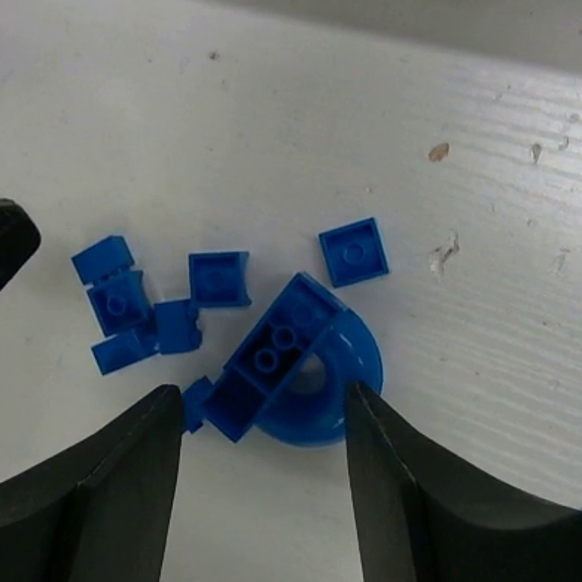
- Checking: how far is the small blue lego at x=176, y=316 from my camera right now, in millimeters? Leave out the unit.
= 174
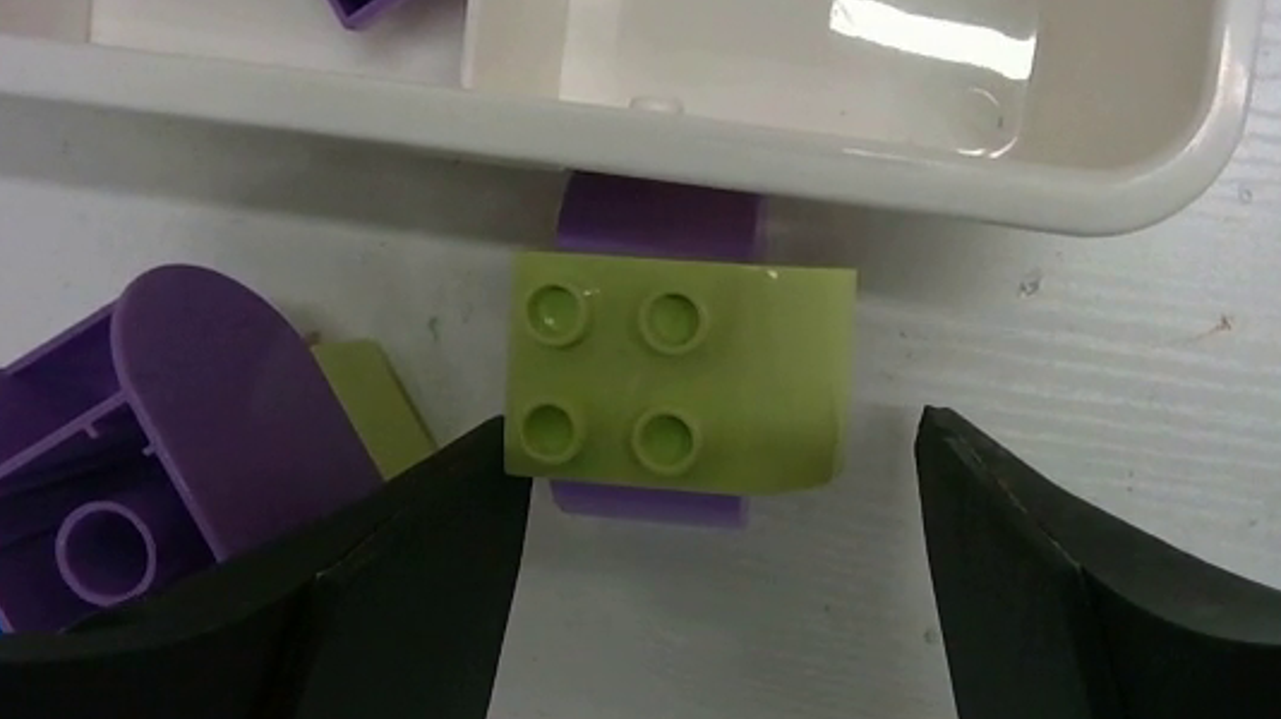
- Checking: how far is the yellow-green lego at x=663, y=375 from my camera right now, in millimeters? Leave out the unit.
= 127
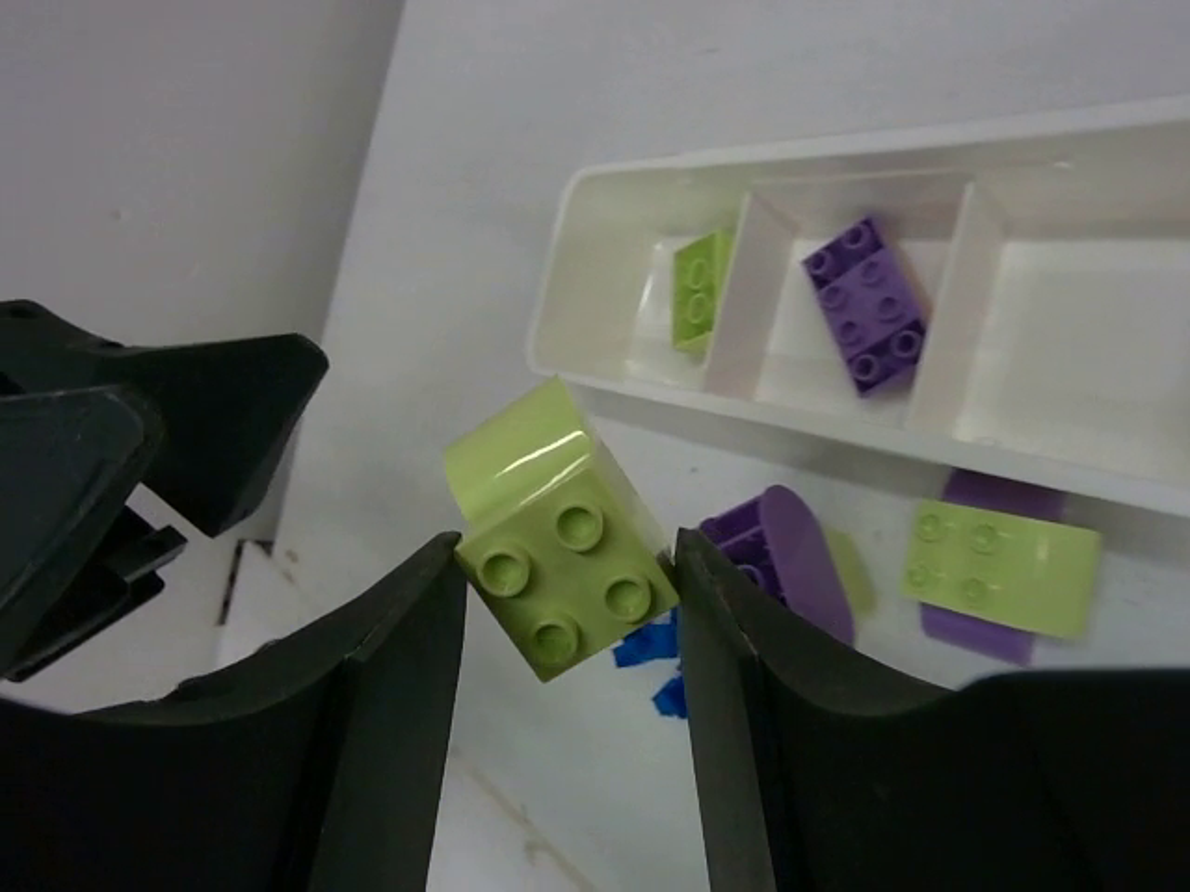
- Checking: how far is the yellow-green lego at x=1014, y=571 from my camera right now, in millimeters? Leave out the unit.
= 208
